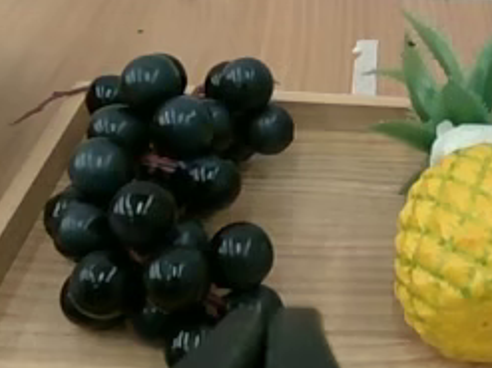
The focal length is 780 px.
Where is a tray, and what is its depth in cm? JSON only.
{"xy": [337, 243], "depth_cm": 29.7}
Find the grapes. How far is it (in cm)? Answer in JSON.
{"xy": [168, 193], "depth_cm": 24.5}
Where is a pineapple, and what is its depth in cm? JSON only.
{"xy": [487, 253], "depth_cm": 22.0}
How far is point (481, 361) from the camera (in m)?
0.24
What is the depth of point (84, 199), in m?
0.26
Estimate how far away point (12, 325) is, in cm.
26.1
